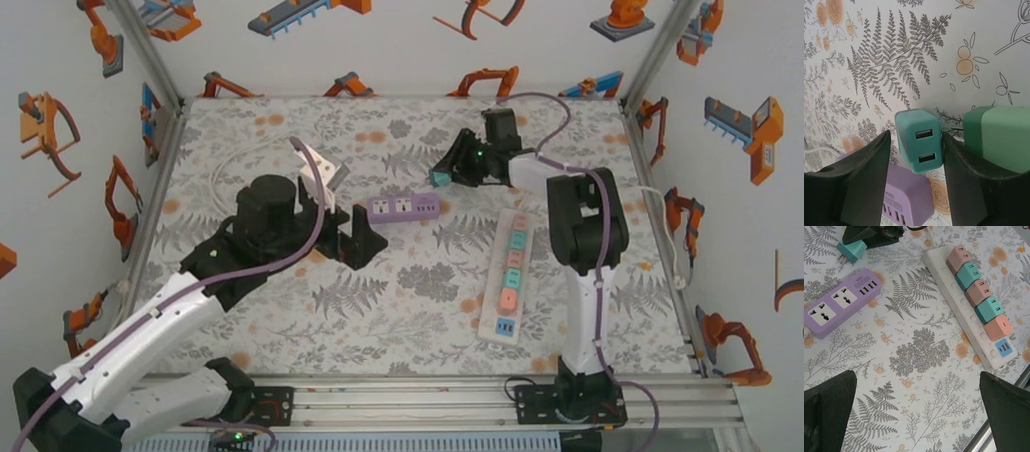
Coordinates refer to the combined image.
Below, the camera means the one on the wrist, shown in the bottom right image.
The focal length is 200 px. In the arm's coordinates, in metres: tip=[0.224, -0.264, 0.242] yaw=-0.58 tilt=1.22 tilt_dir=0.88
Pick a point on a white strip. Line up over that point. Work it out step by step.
White strip: at (957, 308)
Spot straight below the gripper: (882, 400)
Offset right in the picture ≈ 0.147 m
Offset up in the picture ≈ 0.195 m
Picture right, in the arm's axes = (cos(yaw), sin(yaw)) = (cos(-0.58), sin(-0.58)) = (0.836, -0.548)
Picture up, in the arm's axes = (-sin(yaw), cos(yaw)) = (0.548, 0.836)
Move = offset right * picture right + offset up * picture up = 0.147 * (0.836, -0.548) + 0.195 * (0.548, 0.836) = (0.230, 0.082) m
New position = tip + move = (0.224, -0.264) + (0.230, 0.082) = (0.454, -0.182) m
Length of the move = sqrt(0.230^2 + 0.082^2) = 0.244 m
Lined up to begin with (within 0.02 m)? 0.244 >= 0.02, so no
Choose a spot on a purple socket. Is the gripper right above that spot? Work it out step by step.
Purple socket: at (840, 303)
Spot straight below the gripper: (882, 400)
Offset right in the picture ≈ -0.087 m
Offset up in the picture ≈ 0.164 m
Picture right, in the arm's axes = (cos(yaw), sin(yaw)) = (cos(-0.58), sin(-0.58)) = (0.836, -0.548)
Picture up, in the arm's axes = (-sin(yaw), cos(yaw)) = (0.548, 0.836)
Move = offset right * picture right + offset up * picture up = -0.087 * (0.836, -0.548) + 0.164 * (0.548, 0.836) = (0.017, 0.185) m
New position = tip + move = (0.224, -0.264) + (0.017, 0.185) = (0.241, -0.079) m
Length of the move = sqrt(0.017^2 + 0.185^2) = 0.186 m
Lined up (within 0.02 m)? 0.186 >= 0.02, so no
